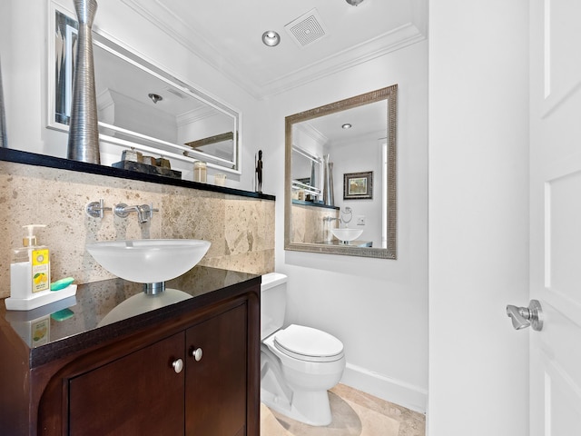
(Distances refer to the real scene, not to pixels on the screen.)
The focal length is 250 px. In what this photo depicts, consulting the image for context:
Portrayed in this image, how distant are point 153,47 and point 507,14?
64.0 inches

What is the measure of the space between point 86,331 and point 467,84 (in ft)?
4.34

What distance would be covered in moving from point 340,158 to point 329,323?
4.10 ft

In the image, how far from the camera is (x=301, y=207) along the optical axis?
2008 mm

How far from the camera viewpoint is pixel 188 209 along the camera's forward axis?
4.67 ft

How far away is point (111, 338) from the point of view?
590 mm

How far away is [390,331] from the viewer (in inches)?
63.3

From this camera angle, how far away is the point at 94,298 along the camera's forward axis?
2.63 feet

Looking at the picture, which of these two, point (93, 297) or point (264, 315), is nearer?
point (93, 297)

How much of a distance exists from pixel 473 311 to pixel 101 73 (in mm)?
1850

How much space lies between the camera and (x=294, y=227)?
202 cm

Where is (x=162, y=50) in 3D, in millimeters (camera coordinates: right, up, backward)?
(-751, 979, -1433)

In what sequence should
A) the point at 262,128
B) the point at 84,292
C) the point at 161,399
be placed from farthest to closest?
the point at 262,128
the point at 84,292
the point at 161,399

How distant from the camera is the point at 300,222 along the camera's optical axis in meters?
2.00

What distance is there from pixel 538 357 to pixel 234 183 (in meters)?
1.78

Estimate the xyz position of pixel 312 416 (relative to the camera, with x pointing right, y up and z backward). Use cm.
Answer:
(13, -114, -141)

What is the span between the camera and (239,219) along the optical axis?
1.80m

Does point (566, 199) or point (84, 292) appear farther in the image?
point (84, 292)

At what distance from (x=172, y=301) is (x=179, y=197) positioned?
768 mm

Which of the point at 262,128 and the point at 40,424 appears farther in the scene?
the point at 262,128

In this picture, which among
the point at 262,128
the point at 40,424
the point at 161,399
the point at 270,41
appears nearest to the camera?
the point at 40,424

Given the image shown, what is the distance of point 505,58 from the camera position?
0.80m

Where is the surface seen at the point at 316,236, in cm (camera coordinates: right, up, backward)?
(20, -15, -192)
